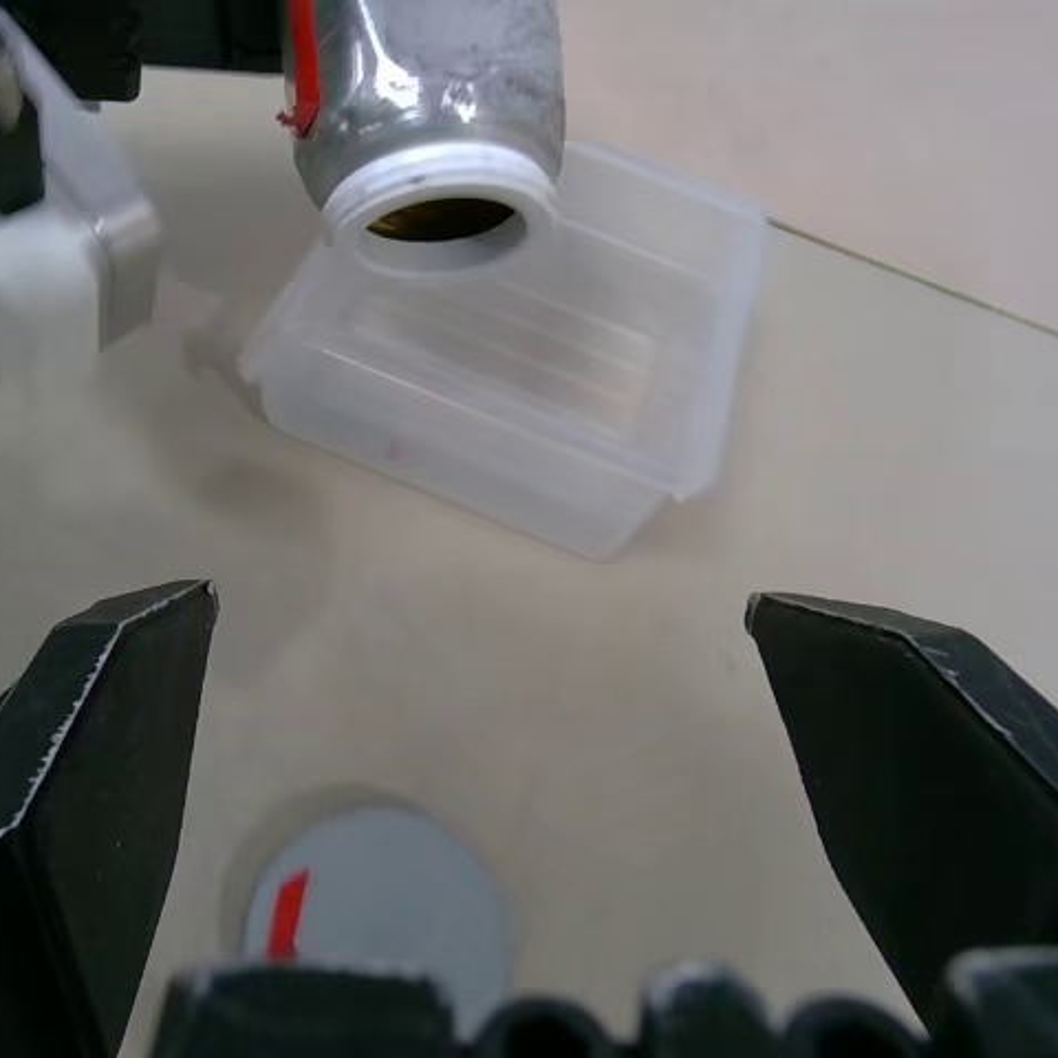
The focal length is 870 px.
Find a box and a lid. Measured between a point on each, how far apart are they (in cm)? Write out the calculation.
Box: pixel (541, 380), depth ≈ 25.3 cm
Lid: pixel (375, 913), depth ≈ 17.0 cm
Offset across the image ≈ 12.7 cm
Depth offset = 25.3 − 17.0 = 8.3 cm
Total distance = √(offset across the image² + depth offset²) = √(12.7² + 8.3²) = 15.2 cm
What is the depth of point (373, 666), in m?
0.201
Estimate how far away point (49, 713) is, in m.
0.065
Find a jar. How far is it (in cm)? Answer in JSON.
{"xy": [419, 93], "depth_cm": 13.8}
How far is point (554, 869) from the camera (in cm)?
17.9
